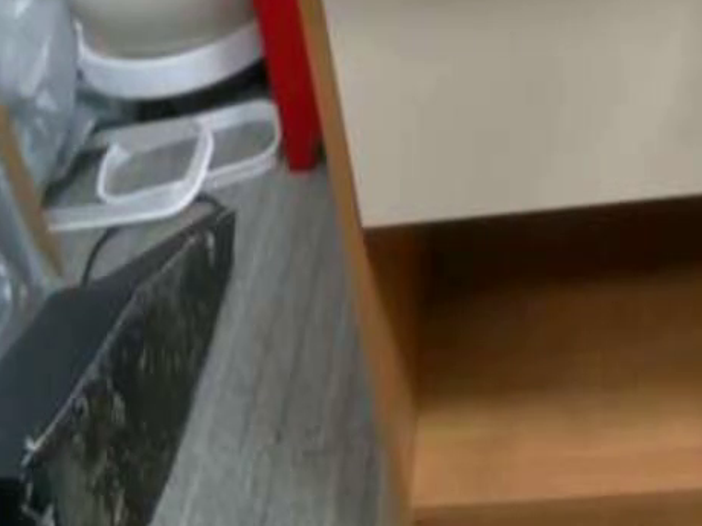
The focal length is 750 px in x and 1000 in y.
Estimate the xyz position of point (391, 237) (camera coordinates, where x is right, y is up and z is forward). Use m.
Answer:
(0.031, 0.015, 0.546)

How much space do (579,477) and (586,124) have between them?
24.6cm

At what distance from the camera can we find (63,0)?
1.071 m

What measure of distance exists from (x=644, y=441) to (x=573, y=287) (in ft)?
0.490

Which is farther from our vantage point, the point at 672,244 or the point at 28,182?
the point at 28,182

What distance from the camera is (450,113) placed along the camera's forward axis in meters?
0.405

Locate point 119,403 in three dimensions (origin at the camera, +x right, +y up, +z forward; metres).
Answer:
(-0.028, -0.013, 0.096)

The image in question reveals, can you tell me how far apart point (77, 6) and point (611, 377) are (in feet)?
2.706

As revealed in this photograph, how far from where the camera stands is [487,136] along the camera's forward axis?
41.0cm

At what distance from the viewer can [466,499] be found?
1.856ft

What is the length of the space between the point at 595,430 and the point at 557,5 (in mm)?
307

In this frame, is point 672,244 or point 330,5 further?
point 672,244

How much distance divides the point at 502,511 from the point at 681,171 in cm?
25.4

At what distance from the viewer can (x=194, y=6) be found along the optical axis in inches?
41.52

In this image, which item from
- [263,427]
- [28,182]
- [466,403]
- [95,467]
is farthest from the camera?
[28,182]

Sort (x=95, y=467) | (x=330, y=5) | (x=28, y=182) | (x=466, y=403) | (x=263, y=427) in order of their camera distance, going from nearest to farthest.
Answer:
(x=95, y=467) < (x=330, y=5) < (x=466, y=403) < (x=263, y=427) < (x=28, y=182)

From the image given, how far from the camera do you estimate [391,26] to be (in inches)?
15.14

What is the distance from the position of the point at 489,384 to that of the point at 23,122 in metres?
0.698

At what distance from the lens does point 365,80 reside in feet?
1.322

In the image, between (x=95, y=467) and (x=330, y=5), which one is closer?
(x=95, y=467)

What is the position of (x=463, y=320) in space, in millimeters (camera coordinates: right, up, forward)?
(104, -40, 679)

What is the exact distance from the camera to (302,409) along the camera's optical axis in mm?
756

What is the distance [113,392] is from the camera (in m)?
0.095
